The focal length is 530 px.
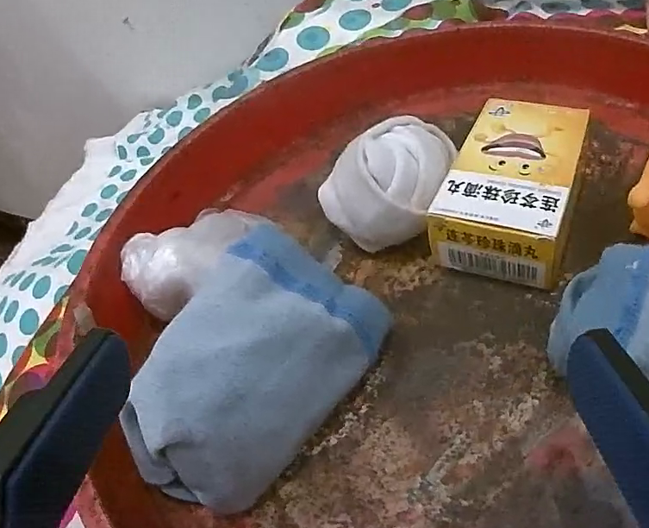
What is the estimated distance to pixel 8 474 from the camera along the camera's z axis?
0.215 feet

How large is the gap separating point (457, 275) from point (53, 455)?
0.168 m

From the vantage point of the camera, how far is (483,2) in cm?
37.9

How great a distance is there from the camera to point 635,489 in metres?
0.075

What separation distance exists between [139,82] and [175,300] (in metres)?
0.620

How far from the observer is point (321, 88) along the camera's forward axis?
29.4 cm

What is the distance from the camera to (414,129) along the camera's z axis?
213mm

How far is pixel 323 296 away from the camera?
182mm

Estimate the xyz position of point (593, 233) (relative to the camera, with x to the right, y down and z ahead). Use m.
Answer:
(0.113, -0.010, 0.203)

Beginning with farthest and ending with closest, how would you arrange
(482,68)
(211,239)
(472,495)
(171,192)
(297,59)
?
(297,59) → (482,68) → (171,192) → (211,239) → (472,495)

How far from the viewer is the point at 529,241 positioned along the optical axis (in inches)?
6.95

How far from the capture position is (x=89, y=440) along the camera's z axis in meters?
0.089

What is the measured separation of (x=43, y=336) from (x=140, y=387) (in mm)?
131

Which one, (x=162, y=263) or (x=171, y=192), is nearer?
(x=162, y=263)

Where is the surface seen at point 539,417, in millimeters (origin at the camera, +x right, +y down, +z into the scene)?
(70, 52, 160)

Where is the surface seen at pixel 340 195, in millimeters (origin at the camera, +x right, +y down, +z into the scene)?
(7, -28, 217)

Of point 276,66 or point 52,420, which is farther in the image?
point 276,66

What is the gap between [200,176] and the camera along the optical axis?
270 millimetres

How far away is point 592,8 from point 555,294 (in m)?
0.277

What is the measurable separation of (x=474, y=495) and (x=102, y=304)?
157 millimetres

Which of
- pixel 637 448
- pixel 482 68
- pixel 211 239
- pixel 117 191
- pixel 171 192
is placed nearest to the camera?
pixel 637 448
